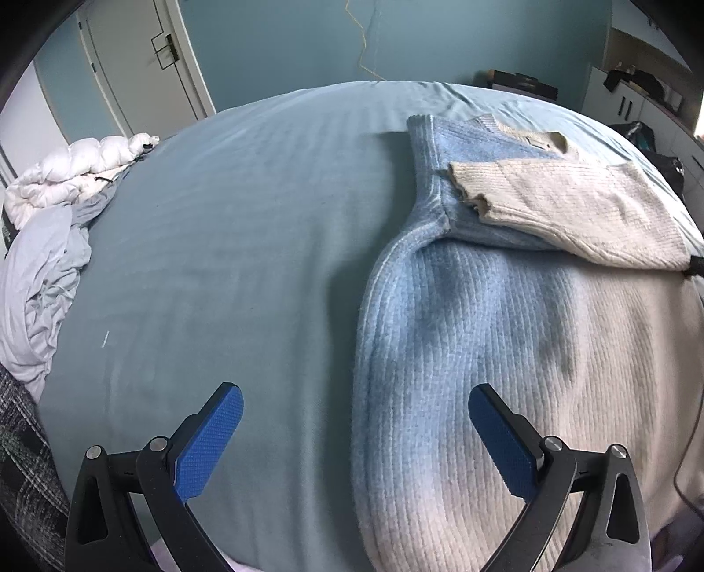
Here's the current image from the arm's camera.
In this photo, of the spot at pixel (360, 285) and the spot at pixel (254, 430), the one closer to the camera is the spot at pixel (254, 430).
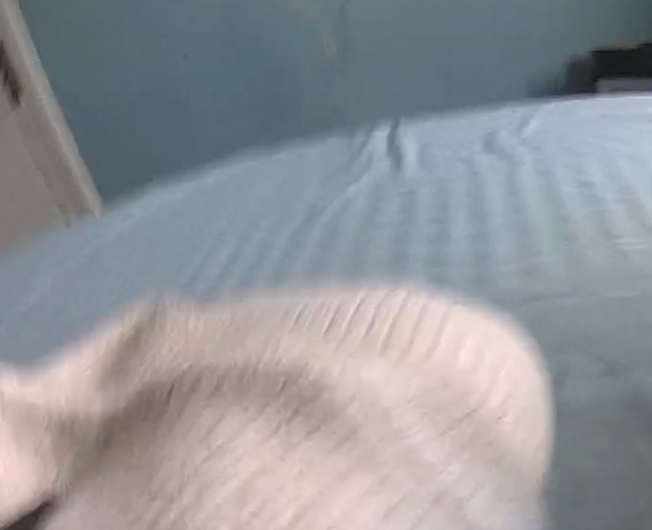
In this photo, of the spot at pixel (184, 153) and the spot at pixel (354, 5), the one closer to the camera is the spot at pixel (354, 5).
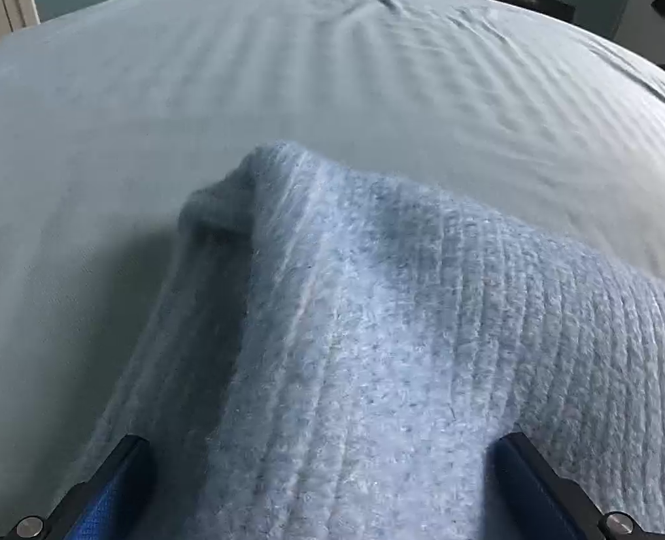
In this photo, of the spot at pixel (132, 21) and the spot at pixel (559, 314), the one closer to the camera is the spot at pixel (559, 314).
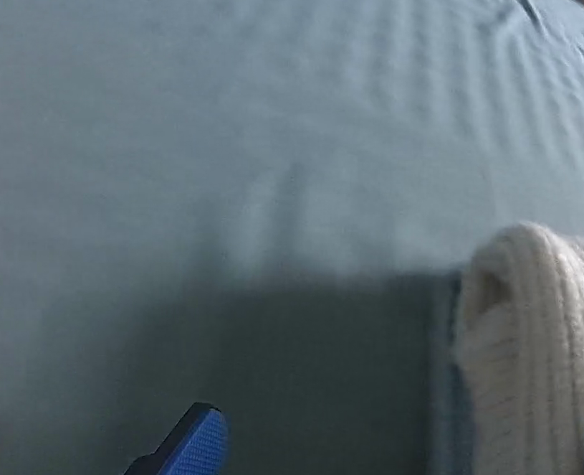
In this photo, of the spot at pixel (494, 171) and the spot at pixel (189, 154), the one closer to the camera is the spot at pixel (189, 154).
